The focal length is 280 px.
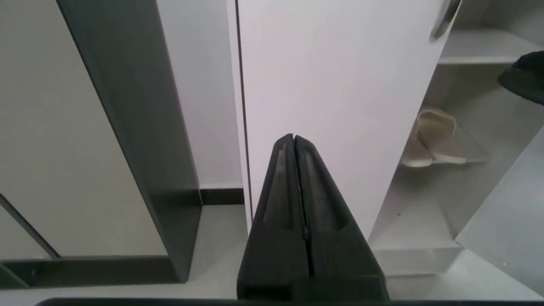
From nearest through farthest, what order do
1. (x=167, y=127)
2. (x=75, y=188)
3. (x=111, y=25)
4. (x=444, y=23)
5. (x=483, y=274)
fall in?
(x=444, y=23) → (x=111, y=25) → (x=75, y=188) → (x=167, y=127) → (x=483, y=274)

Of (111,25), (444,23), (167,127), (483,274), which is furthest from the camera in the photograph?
(483,274)

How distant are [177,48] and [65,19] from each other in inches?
10.84

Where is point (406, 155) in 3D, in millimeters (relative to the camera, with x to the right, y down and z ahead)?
(241, -2, 499)

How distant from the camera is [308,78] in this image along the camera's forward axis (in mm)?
320

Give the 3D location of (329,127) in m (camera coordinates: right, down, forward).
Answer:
(0.075, -0.038, 0.365)

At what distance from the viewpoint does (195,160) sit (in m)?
0.729

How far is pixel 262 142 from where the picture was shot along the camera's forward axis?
37.5 cm

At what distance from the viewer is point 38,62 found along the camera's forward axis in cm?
30.5

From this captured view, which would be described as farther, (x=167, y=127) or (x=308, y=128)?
(x=167, y=127)

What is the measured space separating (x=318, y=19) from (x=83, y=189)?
42.0cm

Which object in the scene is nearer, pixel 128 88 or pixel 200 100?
pixel 128 88

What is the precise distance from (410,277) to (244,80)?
0.650 metres

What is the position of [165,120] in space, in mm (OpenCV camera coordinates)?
(-200, -68, 531)

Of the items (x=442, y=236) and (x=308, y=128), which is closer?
(x=308, y=128)

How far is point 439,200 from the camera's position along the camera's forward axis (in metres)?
0.664

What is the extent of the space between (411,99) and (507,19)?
0.302 metres

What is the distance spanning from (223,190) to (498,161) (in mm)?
622

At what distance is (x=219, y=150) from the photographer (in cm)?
70.3

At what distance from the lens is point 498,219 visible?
1.653 ft

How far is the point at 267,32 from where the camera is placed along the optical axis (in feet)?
0.938

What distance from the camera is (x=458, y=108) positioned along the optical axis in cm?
58.8

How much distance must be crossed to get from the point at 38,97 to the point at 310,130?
0.332m
